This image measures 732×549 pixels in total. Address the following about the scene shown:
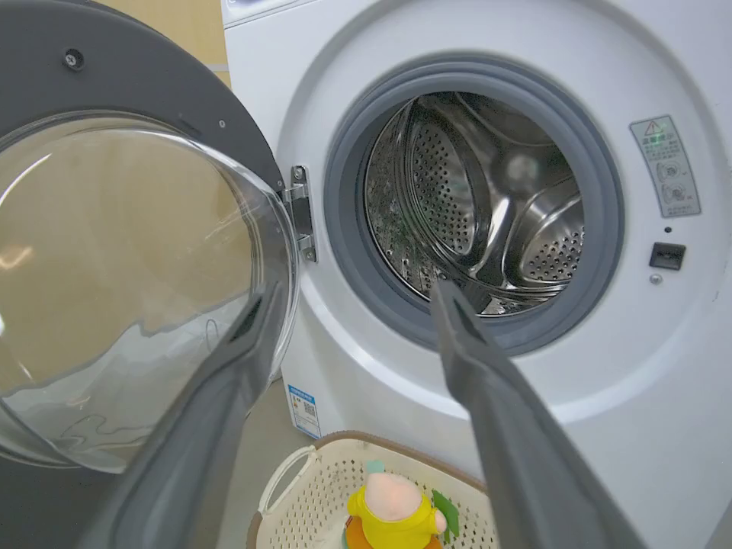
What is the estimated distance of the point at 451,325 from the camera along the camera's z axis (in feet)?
0.31

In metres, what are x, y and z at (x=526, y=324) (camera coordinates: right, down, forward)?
(0.175, 0.055, 0.415)

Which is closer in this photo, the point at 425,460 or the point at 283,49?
the point at 283,49

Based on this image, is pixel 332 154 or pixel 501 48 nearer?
pixel 501 48

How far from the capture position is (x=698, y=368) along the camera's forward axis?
31.9 cm

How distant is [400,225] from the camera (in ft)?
2.73

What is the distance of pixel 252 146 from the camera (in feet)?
1.49

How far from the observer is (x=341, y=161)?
1.545 feet

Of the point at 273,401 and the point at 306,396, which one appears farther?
the point at 273,401

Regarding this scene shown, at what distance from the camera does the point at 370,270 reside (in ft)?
1.81

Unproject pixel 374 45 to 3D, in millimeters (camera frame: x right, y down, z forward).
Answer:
(9, -248, 399)

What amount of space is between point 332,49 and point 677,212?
372 mm

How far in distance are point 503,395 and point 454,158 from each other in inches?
30.20

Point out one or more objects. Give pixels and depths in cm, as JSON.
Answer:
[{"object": "drum", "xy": [474, 206], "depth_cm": 78.7}]

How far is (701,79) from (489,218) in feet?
1.72

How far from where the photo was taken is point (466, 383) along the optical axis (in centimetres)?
8.5

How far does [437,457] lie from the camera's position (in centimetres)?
54.4

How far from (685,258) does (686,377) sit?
0.343 ft
